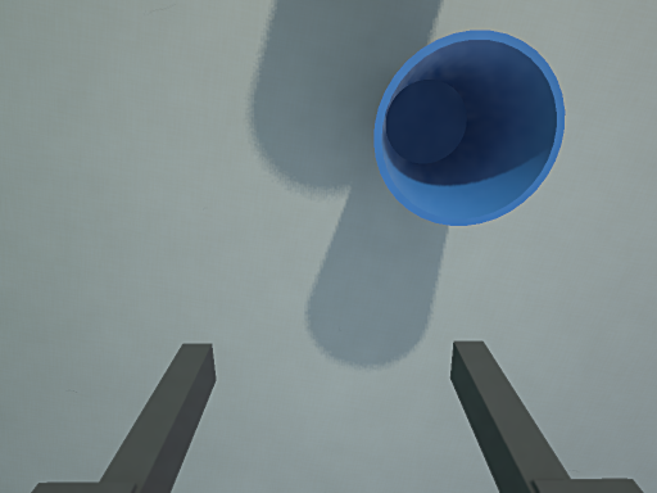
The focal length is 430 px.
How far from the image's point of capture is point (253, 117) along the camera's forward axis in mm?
235

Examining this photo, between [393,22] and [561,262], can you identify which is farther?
[561,262]

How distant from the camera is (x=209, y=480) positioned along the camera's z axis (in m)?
0.324

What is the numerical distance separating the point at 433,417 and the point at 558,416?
0.089m

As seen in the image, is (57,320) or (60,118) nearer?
(60,118)

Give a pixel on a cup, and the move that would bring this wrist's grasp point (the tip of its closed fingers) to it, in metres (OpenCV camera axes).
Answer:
[469,127], offset (0.074, -0.100, 0.091)

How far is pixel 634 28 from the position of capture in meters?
0.220

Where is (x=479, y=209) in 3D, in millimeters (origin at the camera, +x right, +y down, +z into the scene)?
(62, -15, 176)

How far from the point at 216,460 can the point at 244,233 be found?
0.593 ft

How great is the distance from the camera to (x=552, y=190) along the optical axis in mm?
249

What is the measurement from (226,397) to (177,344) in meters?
0.052

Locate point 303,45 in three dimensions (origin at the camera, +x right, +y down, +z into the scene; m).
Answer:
(-0.013, -0.105, 0.223)

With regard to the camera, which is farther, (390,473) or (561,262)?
(390,473)

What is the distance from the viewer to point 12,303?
27.5 cm

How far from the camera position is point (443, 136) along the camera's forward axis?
235 millimetres

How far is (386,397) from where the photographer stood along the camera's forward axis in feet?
0.978

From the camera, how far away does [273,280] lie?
0.881ft

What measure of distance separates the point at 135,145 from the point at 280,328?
140mm
